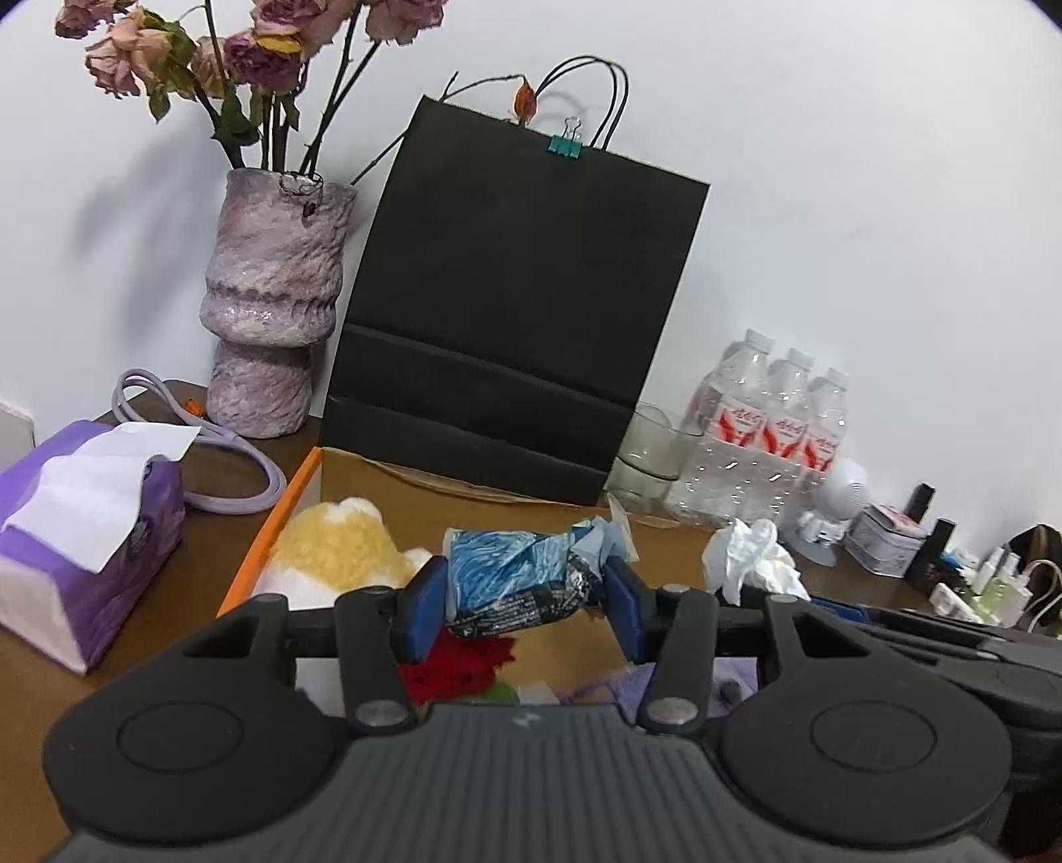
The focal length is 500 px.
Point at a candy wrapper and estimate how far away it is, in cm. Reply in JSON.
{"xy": [510, 579], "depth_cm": 13.8}
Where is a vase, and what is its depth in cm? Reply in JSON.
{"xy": [274, 271], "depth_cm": 34.5}
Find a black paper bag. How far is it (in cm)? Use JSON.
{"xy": [518, 280], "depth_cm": 37.9}
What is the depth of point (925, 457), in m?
0.587
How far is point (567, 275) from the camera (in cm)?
37.8
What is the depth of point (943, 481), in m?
0.608
